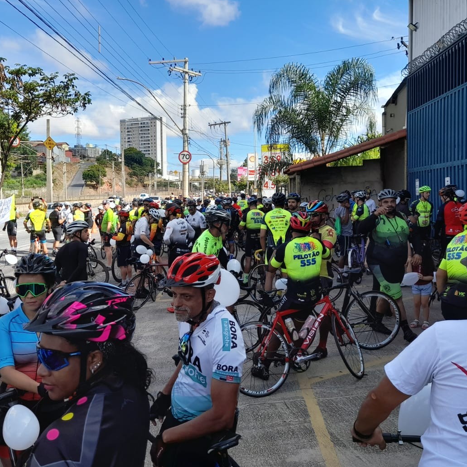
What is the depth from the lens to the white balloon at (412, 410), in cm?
195.4
